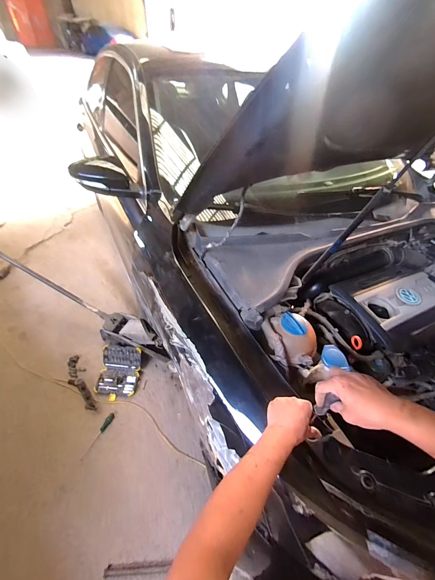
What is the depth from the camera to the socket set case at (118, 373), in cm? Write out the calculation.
Opposite edges: (124, 345), (112, 401)
True size across the view ≈ 36.1 cm
Apparent size = √((124 - 112)² + (401 - 345)²) = 57 px
Focal length ≈ 260 px
Depth = focal length · true size / apparent size = 260 · 36.1 / 57 = 164.7 cm
